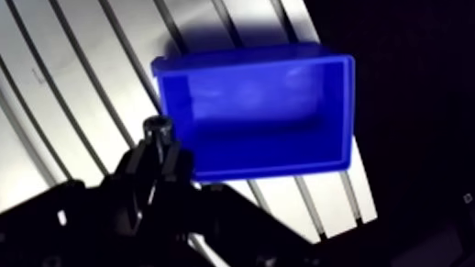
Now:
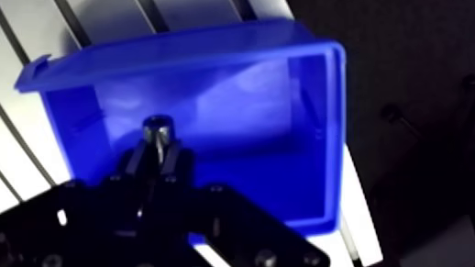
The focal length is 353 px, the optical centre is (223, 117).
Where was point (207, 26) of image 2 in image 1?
[267, 44]
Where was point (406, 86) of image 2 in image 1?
[396, 106]
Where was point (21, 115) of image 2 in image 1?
[120, 99]
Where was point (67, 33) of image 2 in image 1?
[171, 43]
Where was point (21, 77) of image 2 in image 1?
[157, 66]
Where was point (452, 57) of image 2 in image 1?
[438, 79]
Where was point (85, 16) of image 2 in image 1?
[186, 33]
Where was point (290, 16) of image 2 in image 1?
[318, 41]
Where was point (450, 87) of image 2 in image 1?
[437, 107]
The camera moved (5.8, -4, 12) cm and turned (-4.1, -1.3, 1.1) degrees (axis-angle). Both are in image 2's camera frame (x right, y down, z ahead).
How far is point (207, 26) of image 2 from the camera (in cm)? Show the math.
In image 1: (267, 44)
Lens distortion: small
Corrected for the turn = (267, 44) rotated by (4.1, 1.3, -1.1) degrees = (274, 16)
Shift in x = 274 - 207 = 67 px
Pixels from centre = 274 - 223 = 51 px
Depth = (focal length * move right - pixels from centre * move ahead) / shift = (353 * 5.8 - 51 * 12) / 67 = (2047.4 - 612) / 67 = 1435.4 / 67 = 21.4 cm
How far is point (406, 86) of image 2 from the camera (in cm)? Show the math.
In image 1: (396, 106)
Lens distortion: too large to triangulate
Depth ~ 117.2 cm
